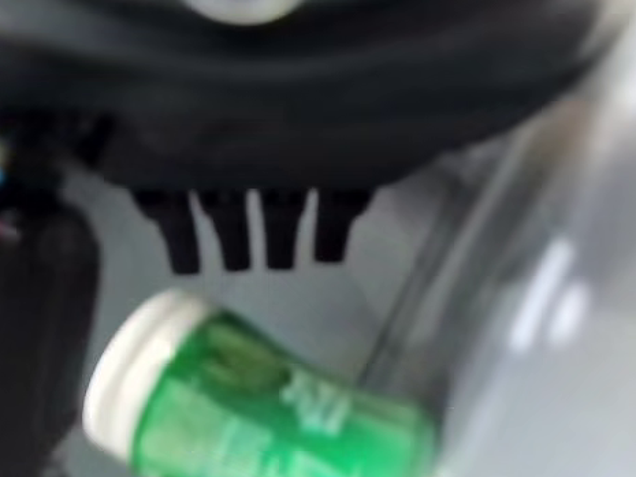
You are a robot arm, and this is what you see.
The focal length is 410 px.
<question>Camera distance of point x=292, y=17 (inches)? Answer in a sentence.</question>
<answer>Point x=292, y=17 appears at a camera distance of 2 in.</answer>
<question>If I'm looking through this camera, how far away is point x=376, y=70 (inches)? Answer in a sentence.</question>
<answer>The camera sees point x=376, y=70 at a depth of 2 in.</answer>
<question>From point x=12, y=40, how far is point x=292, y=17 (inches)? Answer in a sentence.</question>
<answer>The distance separating point x=12, y=40 and point x=292, y=17 is roughly 1 in.</answer>
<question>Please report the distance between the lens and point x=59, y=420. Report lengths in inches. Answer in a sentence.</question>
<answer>The distance between the camera and point x=59, y=420 comes out to 3 in.</answer>
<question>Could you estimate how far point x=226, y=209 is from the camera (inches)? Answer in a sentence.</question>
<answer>The camera is separated from point x=226, y=209 by 4 in.</answer>
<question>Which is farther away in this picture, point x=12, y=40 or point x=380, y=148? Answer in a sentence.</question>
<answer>Of point x=12, y=40 and point x=380, y=148, the camera is farther from point x=380, y=148.</answer>
